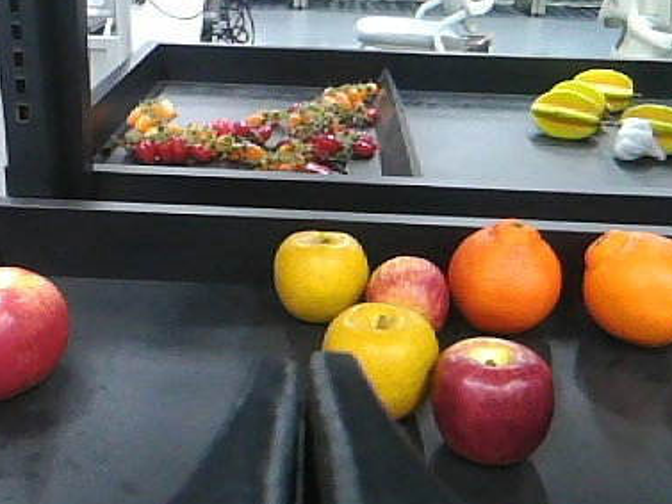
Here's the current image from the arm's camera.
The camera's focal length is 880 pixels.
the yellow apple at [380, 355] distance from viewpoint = 0.607 metres
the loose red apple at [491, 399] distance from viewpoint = 0.566 metres
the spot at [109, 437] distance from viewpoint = 0.596 metres
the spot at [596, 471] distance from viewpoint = 0.599 metres
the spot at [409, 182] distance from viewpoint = 0.912 metres
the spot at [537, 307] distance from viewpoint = 0.739 metres
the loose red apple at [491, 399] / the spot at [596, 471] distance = 0.095 metres
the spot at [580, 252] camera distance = 0.810 metres
